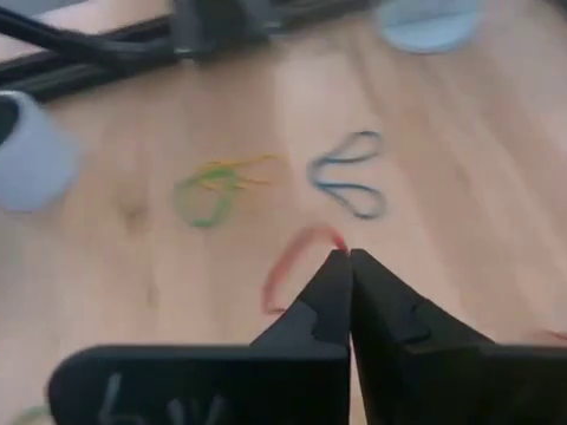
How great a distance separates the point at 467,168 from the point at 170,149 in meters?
0.290

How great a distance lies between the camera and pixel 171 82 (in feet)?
1.486

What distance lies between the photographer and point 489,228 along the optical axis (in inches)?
11.76

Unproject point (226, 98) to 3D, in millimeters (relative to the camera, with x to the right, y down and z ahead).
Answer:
(-62, -126, 424)

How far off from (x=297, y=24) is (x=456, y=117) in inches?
8.84

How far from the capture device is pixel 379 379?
0.072m

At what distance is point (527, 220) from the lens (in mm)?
296

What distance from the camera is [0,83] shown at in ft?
1.561

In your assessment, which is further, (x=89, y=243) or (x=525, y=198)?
(x=89, y=243)

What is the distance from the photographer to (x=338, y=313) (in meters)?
0.069

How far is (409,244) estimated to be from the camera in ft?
1.000

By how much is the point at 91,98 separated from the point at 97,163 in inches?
4.12

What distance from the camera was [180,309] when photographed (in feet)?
1.034

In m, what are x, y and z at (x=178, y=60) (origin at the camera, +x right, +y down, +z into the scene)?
(-0.126, -0.184, 0.467)

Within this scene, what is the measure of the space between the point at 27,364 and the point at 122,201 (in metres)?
0.156

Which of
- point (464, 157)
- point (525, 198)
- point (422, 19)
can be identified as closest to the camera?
point (525, 198)

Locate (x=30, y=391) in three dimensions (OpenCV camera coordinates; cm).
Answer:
(-19.6, 13.9, 30.7)

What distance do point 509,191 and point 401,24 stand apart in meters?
0.220

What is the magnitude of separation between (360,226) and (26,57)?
458 mm

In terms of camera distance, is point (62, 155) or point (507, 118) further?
point (62, 155)

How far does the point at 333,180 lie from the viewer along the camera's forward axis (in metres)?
0.348

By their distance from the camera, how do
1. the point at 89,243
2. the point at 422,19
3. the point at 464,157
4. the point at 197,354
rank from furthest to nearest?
the point at 422,19, the point at 89,243, the point at 464,157, the point at 197,354

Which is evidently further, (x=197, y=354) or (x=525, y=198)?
(x=525, y=198)
